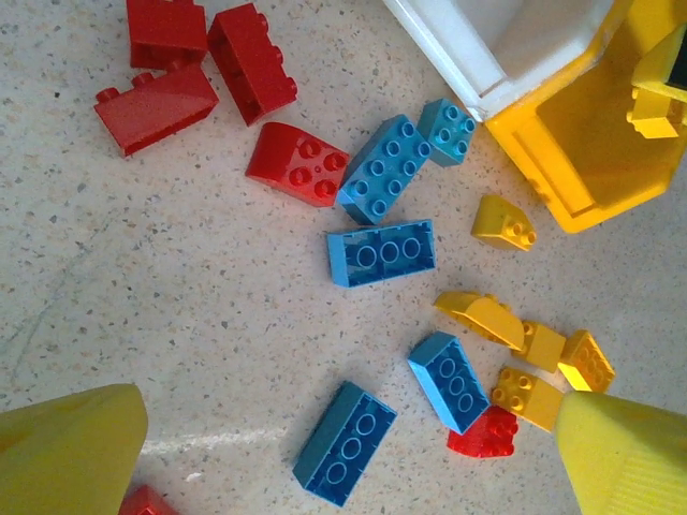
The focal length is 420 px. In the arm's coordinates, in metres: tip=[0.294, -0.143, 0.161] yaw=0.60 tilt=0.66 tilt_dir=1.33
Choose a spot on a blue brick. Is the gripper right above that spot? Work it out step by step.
Blue brick: pixel (347, 441)
Going straight down, the gripper lands at: (211, 307)
Gap right in the image ≈ 0.071 m
Gap up in the image ≈ -0.082 m
Image right, in the arm's axes = (cos(yaw), sin(yaw)) = (cos(0.60), sin(0.60)) = (0.825, 0.565)
Image up, in the arm's axes = (-sin(yaw), cos(yaw)) = (-0.565, 0.825)
Move = gap right · image right + gap up · image up = 0.071 · (0.825, 0.565) + (-0.082) · (-0.565, 0.825) = (0.105, -0.028) m
Target = tip + move = (0.294, -0.143) + (0.105, -0.028) = (0.399, -0.171) m
Distance to move = √(0.105² + (-0.028)²) = 0.109 m
Lined up (within 0.02 m)? 0.109 ≥ 0.02, so no
